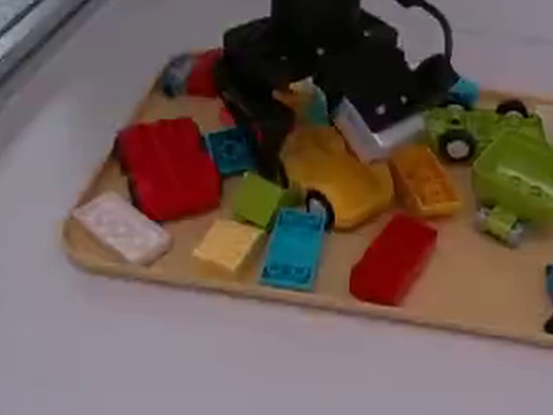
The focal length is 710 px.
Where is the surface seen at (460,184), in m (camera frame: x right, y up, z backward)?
(0.140, 0.017, -0.530)

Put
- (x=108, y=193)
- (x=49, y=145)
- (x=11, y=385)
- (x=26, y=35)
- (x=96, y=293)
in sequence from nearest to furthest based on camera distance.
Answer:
(x=11, y=385) → (x=96, y=293) → (x=108, y=193) → (x=49, y=145) → (x=26, y=35)

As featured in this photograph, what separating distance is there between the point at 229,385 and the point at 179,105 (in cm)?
27.5

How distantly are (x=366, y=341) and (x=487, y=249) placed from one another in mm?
117

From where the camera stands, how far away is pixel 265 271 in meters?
0.45

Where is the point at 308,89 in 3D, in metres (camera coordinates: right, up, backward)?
(0.027, 0.096, -0.571)

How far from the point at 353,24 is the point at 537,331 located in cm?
22.4

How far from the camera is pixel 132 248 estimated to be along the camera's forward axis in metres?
0.47

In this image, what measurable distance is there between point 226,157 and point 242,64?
92 mm

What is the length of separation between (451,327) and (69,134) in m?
0.33

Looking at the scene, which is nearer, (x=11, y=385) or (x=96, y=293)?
(x=11, y=385)

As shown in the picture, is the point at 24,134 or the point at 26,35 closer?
the point at 24,134

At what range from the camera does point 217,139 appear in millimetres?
529

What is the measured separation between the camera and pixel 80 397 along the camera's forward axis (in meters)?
0.40

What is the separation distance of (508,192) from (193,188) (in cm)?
21.7

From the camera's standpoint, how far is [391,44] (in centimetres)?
45.2

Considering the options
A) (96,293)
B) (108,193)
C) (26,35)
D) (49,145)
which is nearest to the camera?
(96,293)

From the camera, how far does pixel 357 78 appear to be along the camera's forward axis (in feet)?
1.43

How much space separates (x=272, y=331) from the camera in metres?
0.43

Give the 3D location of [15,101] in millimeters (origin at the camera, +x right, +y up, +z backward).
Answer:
(-216, 88, -602)

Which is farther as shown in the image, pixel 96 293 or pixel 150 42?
pixel 150 42

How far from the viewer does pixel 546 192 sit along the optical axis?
473 mm

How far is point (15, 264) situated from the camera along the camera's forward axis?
0.47 m
